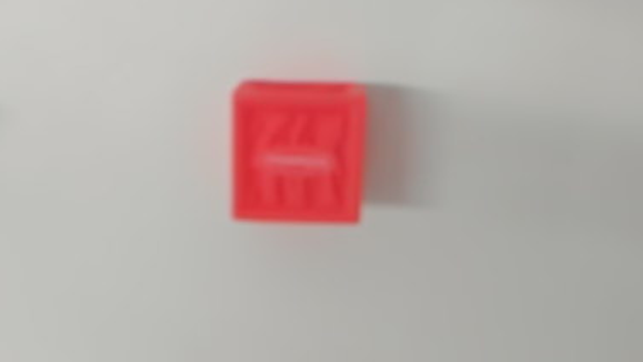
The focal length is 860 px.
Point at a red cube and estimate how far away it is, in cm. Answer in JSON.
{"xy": [299, 134], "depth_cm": 35.1}
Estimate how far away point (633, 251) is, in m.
0.416
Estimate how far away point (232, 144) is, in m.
0.351
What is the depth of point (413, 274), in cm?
42.0
